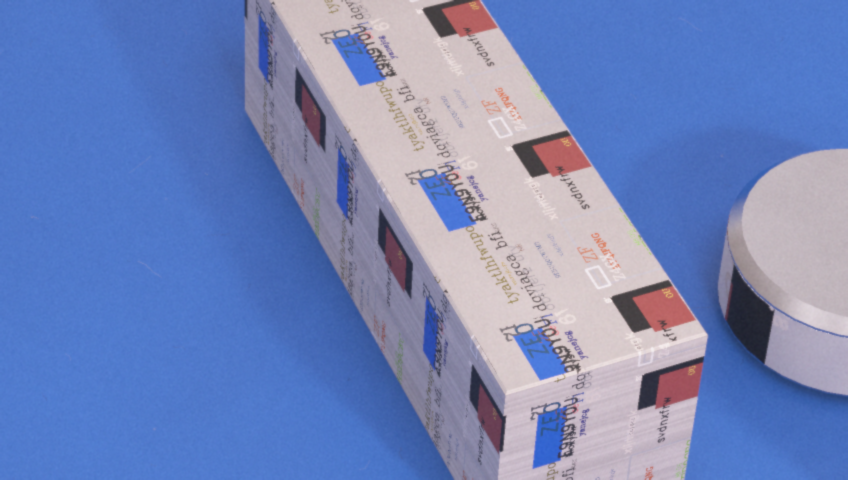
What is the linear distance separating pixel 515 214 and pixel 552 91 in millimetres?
150

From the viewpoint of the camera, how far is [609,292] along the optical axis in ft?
2.69

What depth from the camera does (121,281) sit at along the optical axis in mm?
909

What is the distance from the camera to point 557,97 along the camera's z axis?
981 millimetres

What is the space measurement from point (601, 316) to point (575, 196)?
0.05m

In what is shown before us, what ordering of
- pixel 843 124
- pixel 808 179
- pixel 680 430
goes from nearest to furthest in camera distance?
1. pixel 680 430
2. pixel 808 179
3. pixel 843 124

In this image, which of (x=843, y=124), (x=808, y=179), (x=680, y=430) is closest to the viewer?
(x=680, y=430)

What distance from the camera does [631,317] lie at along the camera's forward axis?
2.666ft

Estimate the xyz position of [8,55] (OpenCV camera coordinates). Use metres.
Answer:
(-0.145, -0.064, 0.985)

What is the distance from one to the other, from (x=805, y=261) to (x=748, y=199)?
0.03 metres

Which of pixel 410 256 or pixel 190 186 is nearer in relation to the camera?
pixel 410 256

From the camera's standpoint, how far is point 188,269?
3.000ft

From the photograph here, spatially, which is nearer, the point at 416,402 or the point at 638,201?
the point at 416,402

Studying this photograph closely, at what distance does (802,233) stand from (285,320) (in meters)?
0.17

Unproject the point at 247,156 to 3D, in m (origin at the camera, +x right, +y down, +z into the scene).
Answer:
(-0.060, -0.028, 0.953)

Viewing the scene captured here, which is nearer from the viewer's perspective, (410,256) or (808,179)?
(410,256)

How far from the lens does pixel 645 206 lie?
3.097ft

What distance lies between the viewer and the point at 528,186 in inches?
33.46

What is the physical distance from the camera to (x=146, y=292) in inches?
35.69

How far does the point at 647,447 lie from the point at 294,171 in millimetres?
167

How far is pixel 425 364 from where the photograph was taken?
85.2 centimetres

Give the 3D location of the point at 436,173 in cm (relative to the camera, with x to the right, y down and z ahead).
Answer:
(0.4, -2.0, 85.2)
